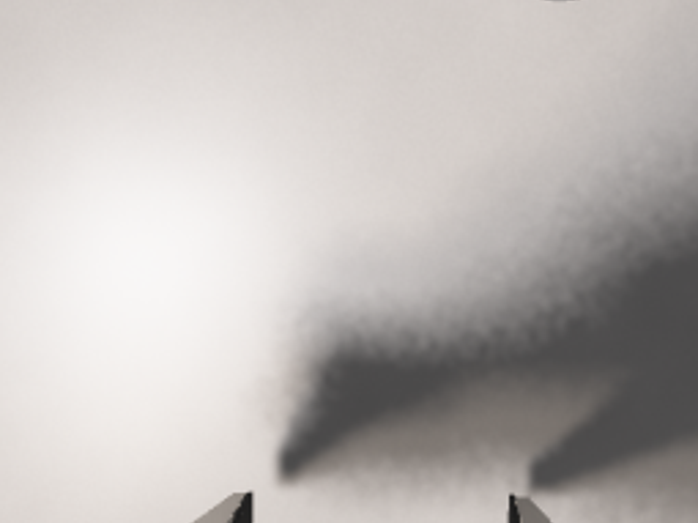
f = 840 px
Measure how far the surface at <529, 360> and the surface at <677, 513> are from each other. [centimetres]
about 3.8 centimeters
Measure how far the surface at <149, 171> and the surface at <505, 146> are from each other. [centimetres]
about 6.0 centimeters
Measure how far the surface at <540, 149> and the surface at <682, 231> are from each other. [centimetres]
about 2.7 centimeters
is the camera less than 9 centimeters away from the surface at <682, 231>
no
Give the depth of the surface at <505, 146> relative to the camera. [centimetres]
about 13.6 centimeters
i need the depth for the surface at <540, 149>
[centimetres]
about 13.6 centimeters
